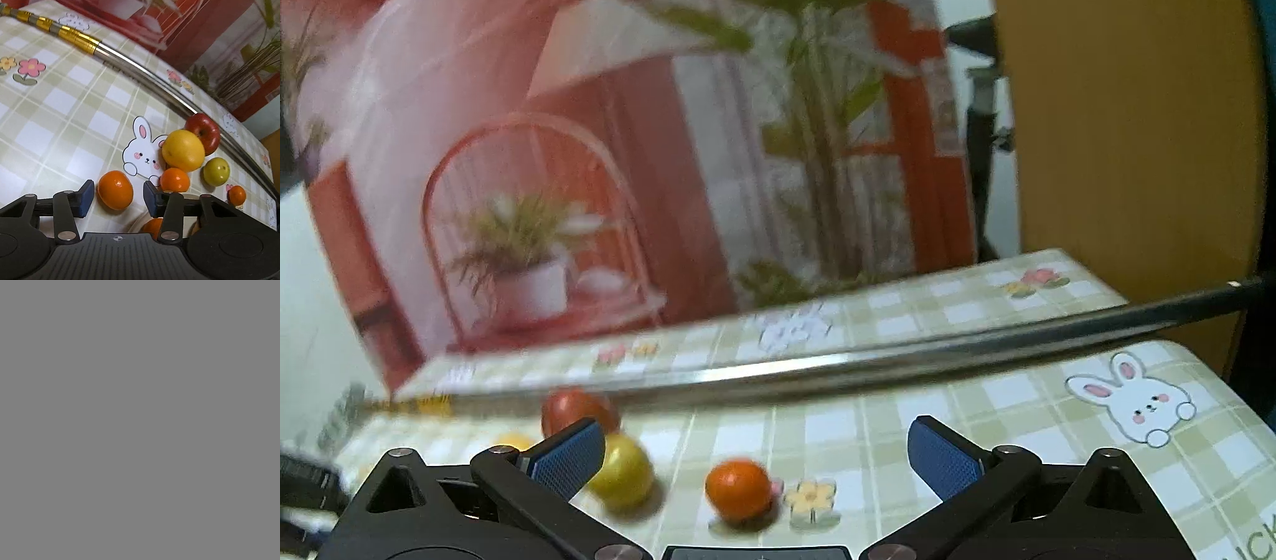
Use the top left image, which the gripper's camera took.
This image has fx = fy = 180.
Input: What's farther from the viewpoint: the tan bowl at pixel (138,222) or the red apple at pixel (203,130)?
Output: the red apple
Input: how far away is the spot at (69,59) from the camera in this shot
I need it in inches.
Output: approx. 9.4 inches
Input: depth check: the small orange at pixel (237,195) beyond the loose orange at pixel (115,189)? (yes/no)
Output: yes
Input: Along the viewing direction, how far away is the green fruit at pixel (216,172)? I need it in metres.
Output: approx. 0.251 metres
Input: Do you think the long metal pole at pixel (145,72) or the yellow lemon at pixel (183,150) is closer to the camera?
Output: the yellow lemon
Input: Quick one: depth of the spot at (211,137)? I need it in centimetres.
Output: approx. 24.9 centimetres
